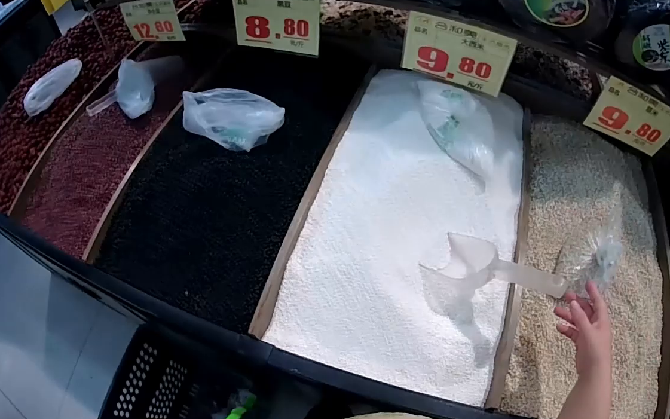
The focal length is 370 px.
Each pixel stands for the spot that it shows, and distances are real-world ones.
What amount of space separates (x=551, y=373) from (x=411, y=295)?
30.3 cm

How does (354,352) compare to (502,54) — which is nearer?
(354,352)

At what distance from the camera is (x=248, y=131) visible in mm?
692

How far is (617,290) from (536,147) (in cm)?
38.8

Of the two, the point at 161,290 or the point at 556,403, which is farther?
the point at 161,290

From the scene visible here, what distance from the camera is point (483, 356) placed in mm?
526

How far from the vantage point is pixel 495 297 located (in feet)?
1.877

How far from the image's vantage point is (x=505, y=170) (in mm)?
677

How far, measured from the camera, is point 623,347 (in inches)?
20.22

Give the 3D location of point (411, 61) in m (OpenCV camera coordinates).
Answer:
(0.157, -0.321, 0.727)

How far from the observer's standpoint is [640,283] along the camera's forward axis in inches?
22.81

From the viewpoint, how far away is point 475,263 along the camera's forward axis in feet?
1.969

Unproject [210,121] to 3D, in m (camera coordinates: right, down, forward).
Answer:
(-0.257, -0.187, 0.715)

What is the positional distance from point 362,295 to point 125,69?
885 millimetres

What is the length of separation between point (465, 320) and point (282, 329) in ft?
1.009

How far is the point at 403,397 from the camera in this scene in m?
0.499

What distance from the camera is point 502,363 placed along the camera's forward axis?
499 mm

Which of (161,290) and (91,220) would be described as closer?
(161,290)

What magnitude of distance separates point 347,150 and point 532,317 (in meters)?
0.480

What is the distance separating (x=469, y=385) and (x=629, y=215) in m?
0.538

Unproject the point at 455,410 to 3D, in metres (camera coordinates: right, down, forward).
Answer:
(0.183, 0.305, 0.475)
